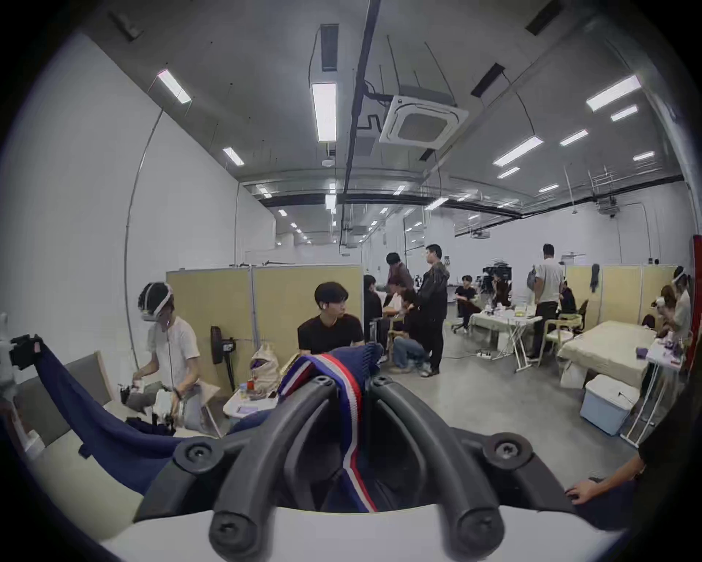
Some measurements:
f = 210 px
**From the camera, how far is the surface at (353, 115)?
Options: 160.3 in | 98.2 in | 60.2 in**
98.2 in

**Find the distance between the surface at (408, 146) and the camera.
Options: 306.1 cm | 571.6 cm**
571.6 cm

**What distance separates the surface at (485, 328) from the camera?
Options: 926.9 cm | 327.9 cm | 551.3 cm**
327.9 cm

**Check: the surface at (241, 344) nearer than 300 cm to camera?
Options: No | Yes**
Yes

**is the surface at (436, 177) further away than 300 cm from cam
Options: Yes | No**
Yes

